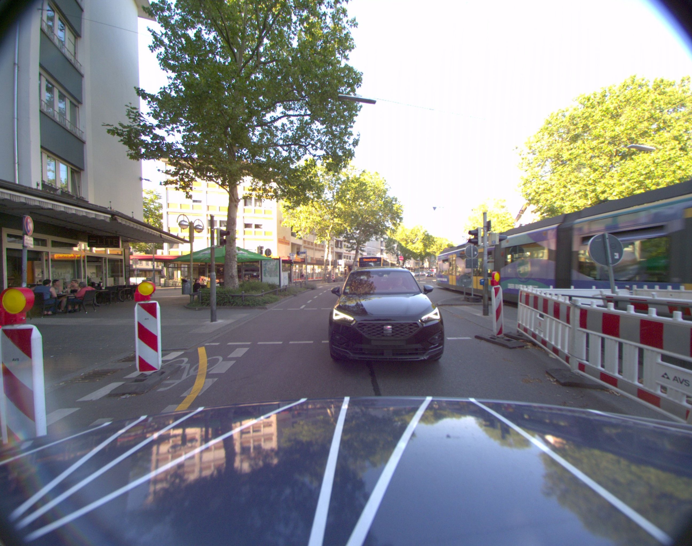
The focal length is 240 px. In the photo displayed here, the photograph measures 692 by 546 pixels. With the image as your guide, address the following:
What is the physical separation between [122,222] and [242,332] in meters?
7.07

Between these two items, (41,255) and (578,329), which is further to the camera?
(41,255)

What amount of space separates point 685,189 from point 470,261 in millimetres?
6385

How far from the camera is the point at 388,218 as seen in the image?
41483mm

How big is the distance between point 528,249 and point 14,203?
1499 centimetres

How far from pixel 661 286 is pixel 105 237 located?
21.4m

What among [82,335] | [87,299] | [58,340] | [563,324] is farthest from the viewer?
[87,299]

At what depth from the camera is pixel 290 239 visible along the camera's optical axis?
36.4 metres

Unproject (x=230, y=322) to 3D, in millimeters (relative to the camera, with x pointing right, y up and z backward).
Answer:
(-3948, -1568, -8198)

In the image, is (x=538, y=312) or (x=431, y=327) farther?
(x=538, y=312)

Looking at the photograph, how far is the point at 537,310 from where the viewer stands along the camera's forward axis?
435 centimetres

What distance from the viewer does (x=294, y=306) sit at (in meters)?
11.4

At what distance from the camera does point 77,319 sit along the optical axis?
851cm

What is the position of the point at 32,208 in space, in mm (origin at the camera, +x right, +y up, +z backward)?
(-8222, 1766, -6352)

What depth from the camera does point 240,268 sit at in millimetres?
30939

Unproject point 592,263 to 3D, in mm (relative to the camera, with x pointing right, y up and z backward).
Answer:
(4372, 223, -4342)

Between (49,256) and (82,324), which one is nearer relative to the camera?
(82,324)

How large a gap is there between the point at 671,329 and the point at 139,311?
1490 cm

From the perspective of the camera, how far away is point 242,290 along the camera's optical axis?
1214 cm

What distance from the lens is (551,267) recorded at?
778 centimetres

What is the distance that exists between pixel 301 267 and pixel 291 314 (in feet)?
107

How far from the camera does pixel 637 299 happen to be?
4.95m

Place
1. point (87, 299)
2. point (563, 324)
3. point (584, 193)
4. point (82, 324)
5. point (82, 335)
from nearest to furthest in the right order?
point (563, 324), point (82, 335), point (82, 324), point (87, 299), point (584, 193)
